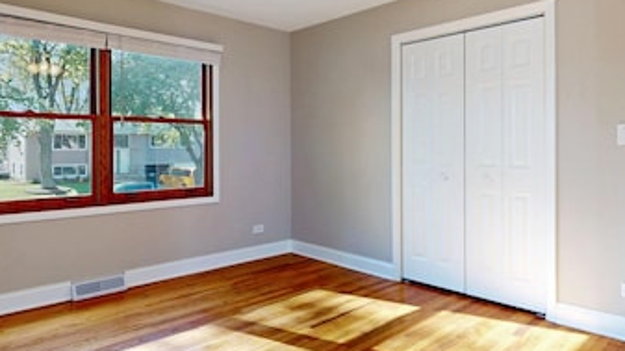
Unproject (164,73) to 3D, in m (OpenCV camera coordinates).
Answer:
(-1.35, -0.96, 4.21)

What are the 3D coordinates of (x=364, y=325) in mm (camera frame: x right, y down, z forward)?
(368, 1004, 3076)

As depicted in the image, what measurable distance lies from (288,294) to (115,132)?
2016 mm

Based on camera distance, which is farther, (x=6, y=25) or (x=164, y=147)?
(x=164, y=147)

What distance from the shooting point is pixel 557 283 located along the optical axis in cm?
296

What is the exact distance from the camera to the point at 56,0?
3580mm

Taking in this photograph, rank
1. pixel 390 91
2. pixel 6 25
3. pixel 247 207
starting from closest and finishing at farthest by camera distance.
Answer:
pixel 6 25 → pixel 390 91 → pixel 247 207

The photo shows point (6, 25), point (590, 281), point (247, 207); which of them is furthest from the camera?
point (247, 207)

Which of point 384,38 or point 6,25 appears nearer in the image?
point 6,25

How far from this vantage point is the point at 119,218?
4.02 metres

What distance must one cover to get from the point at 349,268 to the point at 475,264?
1.38m

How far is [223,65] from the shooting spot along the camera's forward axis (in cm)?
453

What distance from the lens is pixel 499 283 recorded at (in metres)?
3.33

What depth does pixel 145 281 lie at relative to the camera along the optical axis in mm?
4142

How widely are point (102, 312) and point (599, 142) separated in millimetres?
3642

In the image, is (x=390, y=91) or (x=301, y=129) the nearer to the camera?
(x=390, y=91)

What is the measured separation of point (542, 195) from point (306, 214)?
2605 mm

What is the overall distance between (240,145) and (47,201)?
1736mm

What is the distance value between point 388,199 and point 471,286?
1069 millimetres

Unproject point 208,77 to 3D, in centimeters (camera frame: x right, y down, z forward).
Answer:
(-101, -99, 448)

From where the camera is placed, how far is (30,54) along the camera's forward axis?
3553 millimetres

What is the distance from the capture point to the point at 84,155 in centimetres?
386

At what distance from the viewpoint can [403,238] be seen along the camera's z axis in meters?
4.06
